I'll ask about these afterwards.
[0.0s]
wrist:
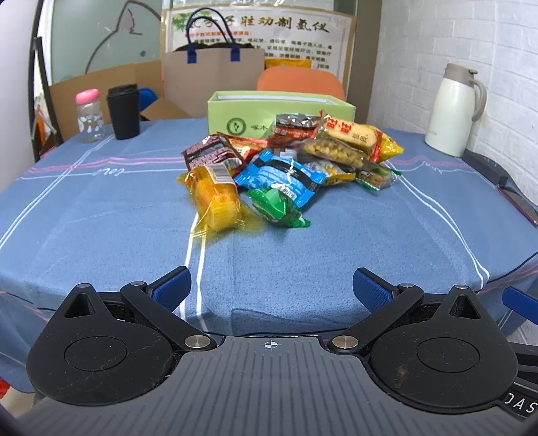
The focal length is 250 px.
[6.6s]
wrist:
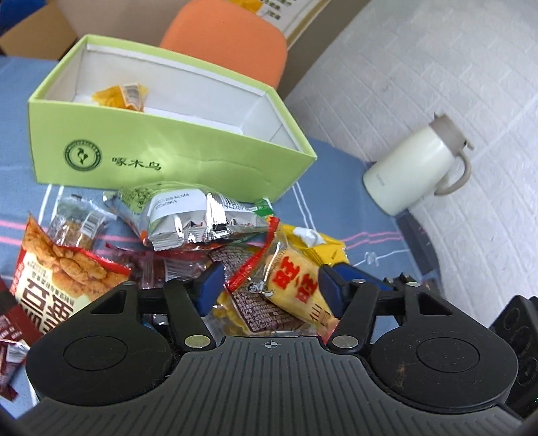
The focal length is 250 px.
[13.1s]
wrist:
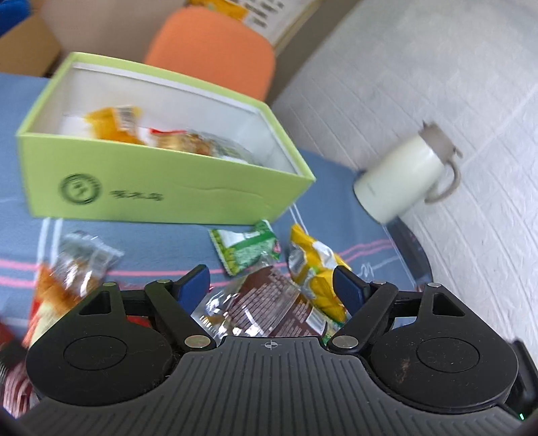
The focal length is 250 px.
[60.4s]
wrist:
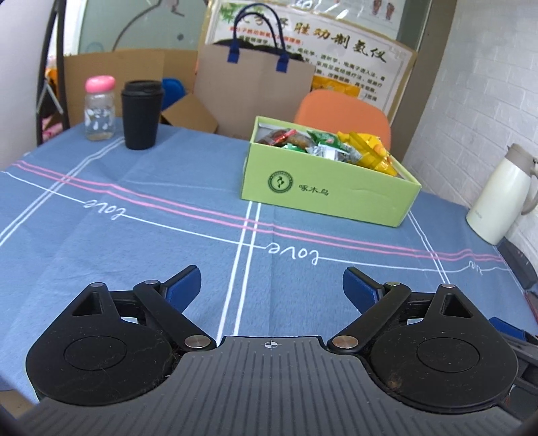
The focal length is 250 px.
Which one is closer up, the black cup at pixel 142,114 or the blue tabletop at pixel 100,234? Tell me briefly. The blue tabletop, by the look of it.
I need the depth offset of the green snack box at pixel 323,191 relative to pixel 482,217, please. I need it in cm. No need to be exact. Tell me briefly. That's about -11 cm.
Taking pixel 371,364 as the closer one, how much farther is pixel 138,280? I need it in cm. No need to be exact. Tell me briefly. Depth difference is 16 cm.
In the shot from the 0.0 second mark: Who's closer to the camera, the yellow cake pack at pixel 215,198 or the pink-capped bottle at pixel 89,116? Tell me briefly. The yellow cake pack is closest.
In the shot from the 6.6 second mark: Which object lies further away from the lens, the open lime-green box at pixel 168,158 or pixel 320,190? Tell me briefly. I'd go with pixel 320,190.
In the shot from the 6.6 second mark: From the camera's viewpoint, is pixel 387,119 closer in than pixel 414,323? No
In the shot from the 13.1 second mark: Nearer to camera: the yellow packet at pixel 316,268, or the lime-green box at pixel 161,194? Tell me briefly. The lime-green box is closest.
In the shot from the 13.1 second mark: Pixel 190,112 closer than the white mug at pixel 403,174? Yes
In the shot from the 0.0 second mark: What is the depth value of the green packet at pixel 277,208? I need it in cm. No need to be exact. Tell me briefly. Looks like 25 cm.
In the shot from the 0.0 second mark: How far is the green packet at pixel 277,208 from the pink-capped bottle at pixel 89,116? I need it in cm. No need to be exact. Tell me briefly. ~56 cm
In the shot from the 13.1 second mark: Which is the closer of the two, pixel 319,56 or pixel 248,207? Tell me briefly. Pixel 248,207 is in front.
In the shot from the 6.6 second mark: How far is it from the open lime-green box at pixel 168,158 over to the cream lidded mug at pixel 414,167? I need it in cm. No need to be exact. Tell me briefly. I get 48 cm.
